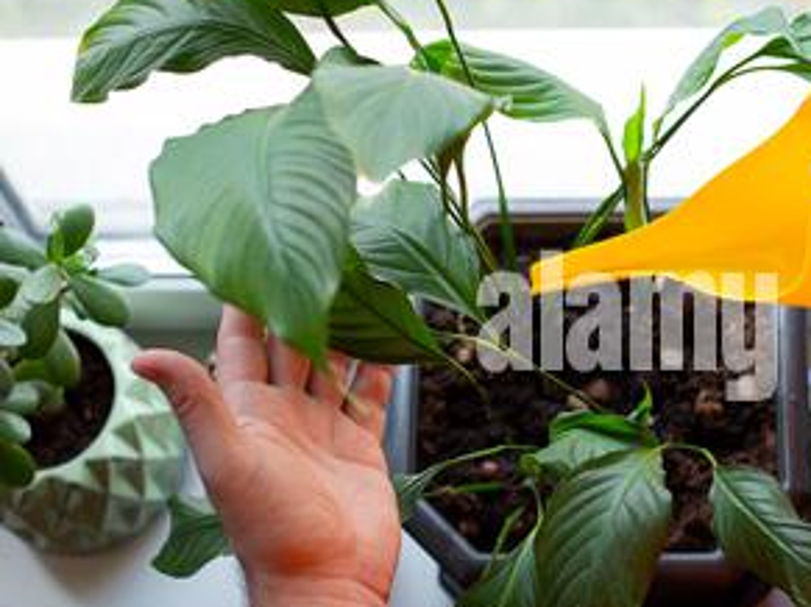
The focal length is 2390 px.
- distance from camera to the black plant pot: 1.4 metres
